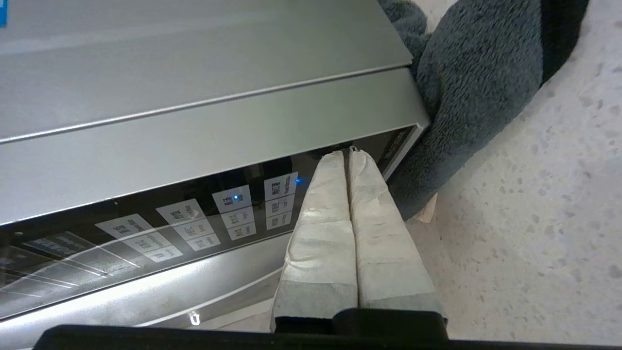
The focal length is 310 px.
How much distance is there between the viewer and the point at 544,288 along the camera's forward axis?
121mm

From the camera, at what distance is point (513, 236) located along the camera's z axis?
12.8cm

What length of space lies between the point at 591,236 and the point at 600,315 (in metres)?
0.029

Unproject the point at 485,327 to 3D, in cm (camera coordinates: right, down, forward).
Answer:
(9.2, 8.0, 16.3)

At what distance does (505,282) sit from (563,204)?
0.052 meters

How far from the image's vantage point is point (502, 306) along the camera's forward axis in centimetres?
14.6

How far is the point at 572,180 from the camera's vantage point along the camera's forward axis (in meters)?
0.101

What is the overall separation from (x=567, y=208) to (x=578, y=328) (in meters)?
0.048

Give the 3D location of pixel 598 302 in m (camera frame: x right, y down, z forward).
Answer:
(0.097, 0.042, 0.103)

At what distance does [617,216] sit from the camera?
9.0 cm

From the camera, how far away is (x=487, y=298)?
15.4 cm

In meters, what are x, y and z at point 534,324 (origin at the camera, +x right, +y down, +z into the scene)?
(0.096, 0.064, 0.132)

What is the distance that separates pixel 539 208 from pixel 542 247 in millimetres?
15

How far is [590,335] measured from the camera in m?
0.110

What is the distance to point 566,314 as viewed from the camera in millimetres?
116

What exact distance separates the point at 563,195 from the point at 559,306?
0.046 meters

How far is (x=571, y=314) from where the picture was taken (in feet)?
0.373

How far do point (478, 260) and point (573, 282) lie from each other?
4.4 cm
